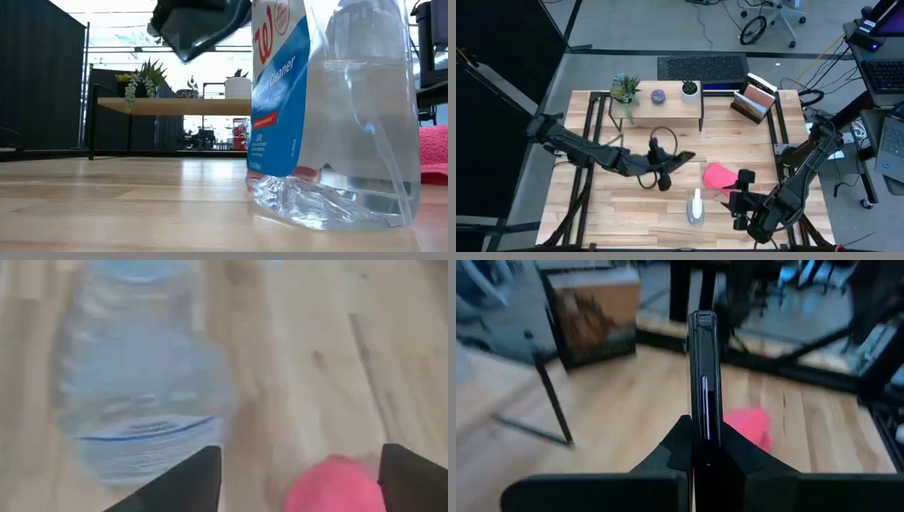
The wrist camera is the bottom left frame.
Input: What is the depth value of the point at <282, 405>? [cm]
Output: 37.2 cm
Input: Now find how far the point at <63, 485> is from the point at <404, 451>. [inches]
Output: 11.4 in
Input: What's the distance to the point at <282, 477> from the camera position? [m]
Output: 0.339 m
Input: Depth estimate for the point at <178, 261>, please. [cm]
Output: 43.9 cm
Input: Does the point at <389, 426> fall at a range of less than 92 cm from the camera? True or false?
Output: true
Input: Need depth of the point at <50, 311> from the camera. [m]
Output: 0.389 m
